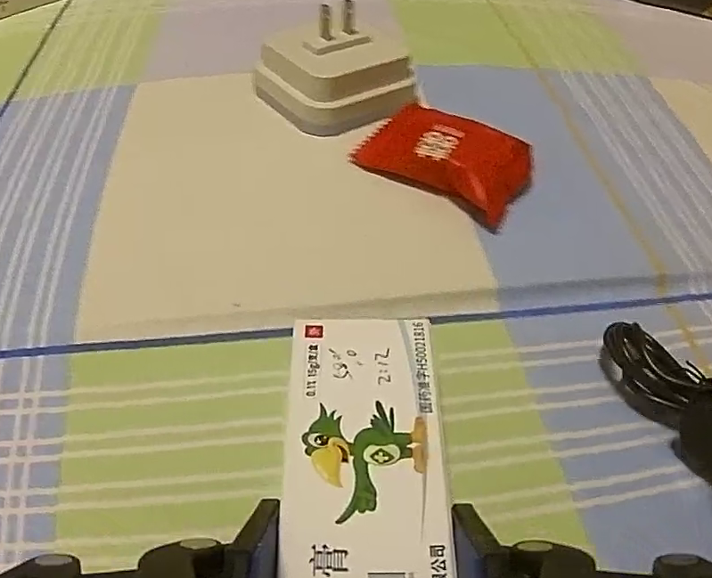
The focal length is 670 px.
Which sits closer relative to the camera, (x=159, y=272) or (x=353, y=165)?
(x=159, y=272)

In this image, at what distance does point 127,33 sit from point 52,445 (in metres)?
0.28

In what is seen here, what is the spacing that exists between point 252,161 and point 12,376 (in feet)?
0.43

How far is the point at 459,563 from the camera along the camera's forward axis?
0.421 feet

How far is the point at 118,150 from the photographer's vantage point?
0.914 feet

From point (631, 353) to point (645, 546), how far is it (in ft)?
0.21

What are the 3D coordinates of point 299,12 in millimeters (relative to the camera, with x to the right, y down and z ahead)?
(-35, -171, 385)

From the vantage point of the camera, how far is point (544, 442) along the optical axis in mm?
189

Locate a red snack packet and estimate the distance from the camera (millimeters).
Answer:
[445, 158], 252 millimeters

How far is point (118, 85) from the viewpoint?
1.045 ft

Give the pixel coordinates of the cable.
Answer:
(645, 369)

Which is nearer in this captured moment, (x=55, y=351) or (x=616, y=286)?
(x=55, y=351)

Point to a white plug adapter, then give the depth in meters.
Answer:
[333,74], 0.276 meters

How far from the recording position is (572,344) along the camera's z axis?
0.22 meters

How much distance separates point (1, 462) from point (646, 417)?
0.20 m

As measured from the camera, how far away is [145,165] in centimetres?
27.1

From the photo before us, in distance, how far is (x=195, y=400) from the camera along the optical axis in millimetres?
193

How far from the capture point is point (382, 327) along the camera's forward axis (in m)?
0.18

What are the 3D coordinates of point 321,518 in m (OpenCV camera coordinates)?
(-0.008, 0.050, 0.138)

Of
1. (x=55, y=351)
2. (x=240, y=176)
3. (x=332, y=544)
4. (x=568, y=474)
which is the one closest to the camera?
(x=332, y=544)

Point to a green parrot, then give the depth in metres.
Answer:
(365, 484), 0.144 metres
